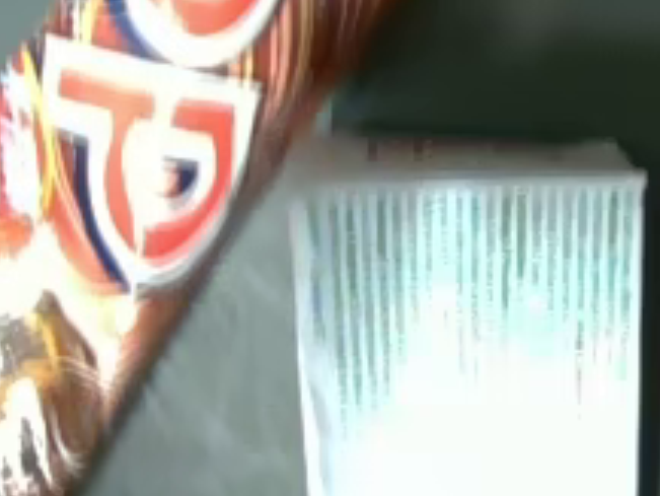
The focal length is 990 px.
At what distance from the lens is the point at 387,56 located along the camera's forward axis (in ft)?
0.525

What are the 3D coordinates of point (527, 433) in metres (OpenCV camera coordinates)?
(0.032, 0.029, 0.155)

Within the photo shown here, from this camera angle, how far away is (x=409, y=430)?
157 millimetres

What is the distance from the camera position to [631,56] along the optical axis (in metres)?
0.154

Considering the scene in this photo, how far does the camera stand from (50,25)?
15.5cm

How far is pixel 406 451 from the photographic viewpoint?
0.158m

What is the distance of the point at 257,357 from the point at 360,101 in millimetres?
48

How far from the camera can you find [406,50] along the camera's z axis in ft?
0.523

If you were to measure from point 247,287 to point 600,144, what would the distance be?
0.064 metres

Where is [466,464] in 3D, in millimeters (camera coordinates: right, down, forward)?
(22, 34, 158)

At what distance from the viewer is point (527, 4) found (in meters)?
0.155

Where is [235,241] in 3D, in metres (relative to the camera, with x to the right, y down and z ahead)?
(-0.015, -0.001, 0.172)

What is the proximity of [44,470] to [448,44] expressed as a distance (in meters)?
0.100

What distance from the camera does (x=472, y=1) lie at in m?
0.156

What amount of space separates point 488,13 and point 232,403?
0.263 ft

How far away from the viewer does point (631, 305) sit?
149 millimetres
